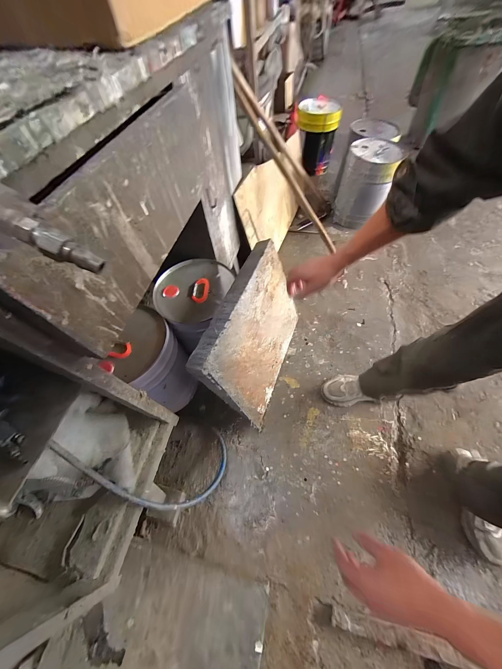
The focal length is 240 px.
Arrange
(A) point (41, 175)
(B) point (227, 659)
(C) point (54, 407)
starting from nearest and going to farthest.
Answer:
(A) point (41, 175) → (C) point (54, 407) → (B) point (227, 659)

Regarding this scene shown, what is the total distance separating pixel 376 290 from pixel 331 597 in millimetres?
1095

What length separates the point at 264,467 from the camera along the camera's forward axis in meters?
0.766

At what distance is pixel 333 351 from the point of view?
969 mm

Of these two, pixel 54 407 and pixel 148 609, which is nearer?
pixel 54 407

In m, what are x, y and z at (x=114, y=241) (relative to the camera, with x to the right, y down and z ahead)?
(-0.188, -0.128, 0.325)

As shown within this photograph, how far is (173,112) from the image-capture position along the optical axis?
419 mm

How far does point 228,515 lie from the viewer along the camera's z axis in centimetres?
70.6

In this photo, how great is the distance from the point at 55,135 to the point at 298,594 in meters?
1.040

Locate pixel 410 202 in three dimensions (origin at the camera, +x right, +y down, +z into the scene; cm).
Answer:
(22.4, -18.5, 33.2)

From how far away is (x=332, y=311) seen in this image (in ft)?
3.466

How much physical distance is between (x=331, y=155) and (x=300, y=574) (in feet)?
6.757

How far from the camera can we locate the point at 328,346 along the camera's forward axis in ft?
3.218

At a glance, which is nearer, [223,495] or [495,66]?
[223,495]

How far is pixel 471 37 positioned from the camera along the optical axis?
1.165m

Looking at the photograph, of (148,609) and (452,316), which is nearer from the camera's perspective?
(148,609)

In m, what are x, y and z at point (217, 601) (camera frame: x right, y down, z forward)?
(-0.084, 0.672, 0.594)

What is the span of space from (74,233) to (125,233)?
8.2 cm

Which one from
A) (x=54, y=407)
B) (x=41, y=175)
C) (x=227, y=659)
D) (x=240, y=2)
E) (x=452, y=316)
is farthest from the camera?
(x=452, y=316)

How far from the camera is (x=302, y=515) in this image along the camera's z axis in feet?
2.323

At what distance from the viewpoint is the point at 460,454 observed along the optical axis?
751mm

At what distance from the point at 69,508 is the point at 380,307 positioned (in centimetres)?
123.9

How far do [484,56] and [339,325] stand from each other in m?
1.567
